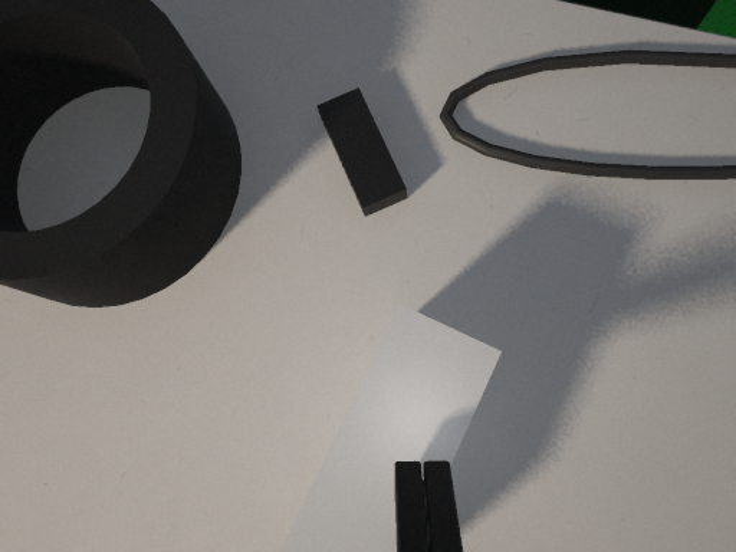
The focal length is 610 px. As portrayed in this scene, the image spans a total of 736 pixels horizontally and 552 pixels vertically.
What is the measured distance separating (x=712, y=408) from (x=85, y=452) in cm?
21.4

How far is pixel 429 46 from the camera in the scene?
23.9cm

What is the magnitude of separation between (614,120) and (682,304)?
0.071 m

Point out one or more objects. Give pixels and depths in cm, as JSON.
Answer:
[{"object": "block", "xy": [390, 426], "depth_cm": 17.2}]

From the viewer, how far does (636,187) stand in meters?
0.219

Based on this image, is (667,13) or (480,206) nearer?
(480,206)

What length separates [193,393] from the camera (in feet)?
0.713

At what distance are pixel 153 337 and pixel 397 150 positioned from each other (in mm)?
114

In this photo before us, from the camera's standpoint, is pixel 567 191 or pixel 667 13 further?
pixel 667 13

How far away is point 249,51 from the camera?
0.807 ft

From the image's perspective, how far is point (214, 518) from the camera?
0.680 ft

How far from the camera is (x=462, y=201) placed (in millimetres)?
224

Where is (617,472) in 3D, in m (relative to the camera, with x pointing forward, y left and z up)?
(0.199, -0.081, -0.064)

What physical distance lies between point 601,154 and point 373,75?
9.1cm

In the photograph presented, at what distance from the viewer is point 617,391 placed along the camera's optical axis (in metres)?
0.204

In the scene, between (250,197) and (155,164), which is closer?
(155,164)

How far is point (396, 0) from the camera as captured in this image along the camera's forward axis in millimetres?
245

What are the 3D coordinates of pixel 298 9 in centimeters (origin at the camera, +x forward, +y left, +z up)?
(24.8, 2.8, 10.8)
